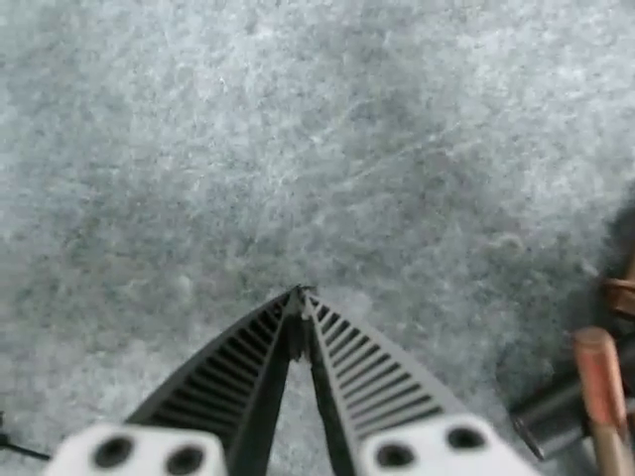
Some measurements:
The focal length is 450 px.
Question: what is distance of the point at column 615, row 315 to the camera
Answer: Looks like 15.8 cm.

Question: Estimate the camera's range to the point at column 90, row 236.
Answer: The depth is 16.7 cm.

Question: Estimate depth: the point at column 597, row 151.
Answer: Its depth is about 16.5 cm.

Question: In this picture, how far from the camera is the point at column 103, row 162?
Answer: Depth: 17.0 cm.

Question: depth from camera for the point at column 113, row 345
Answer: 16.3 cm or so.

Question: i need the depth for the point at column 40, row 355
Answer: 16.3 cm.

